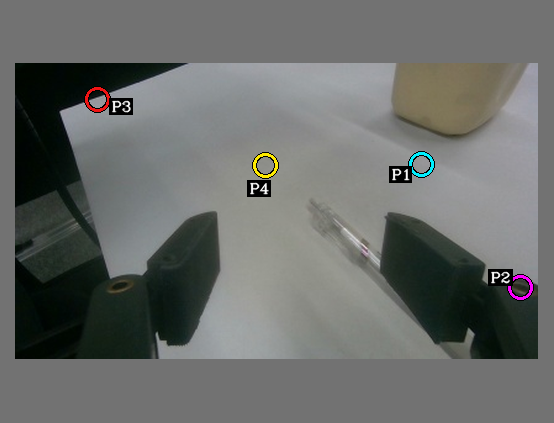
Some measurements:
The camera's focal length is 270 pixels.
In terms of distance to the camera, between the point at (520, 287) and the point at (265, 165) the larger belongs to the point at (265, 165).
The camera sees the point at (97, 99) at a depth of 16.4 inches.
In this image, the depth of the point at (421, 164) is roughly 9.0 inches.
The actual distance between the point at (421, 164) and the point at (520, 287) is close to 7.3 inches.
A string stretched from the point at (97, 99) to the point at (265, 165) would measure 13.4 inches.
